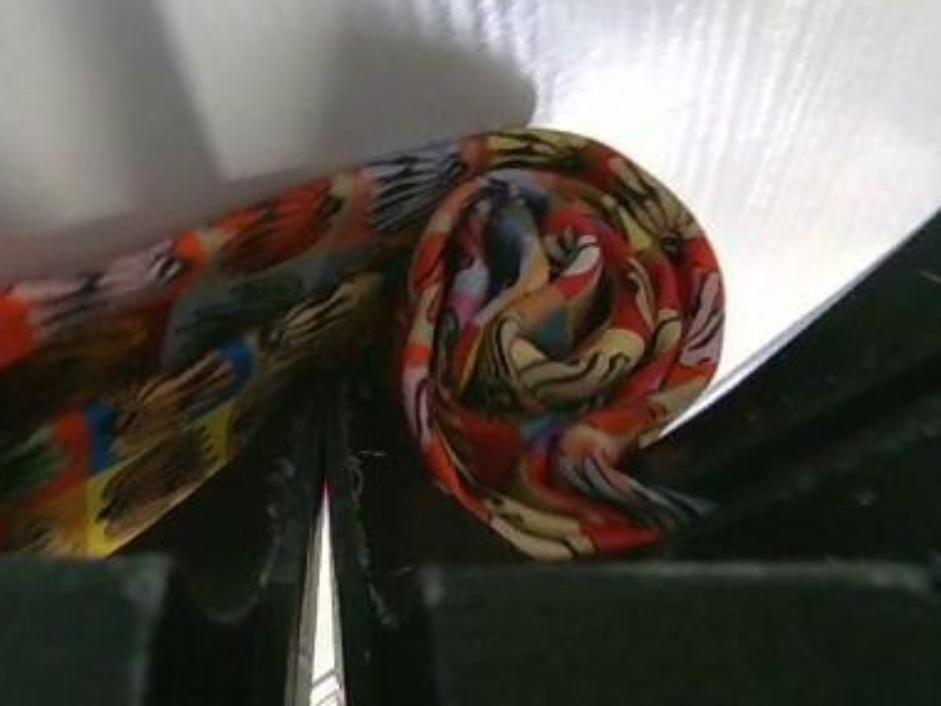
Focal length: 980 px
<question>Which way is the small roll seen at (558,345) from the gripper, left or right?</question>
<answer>right</answer>
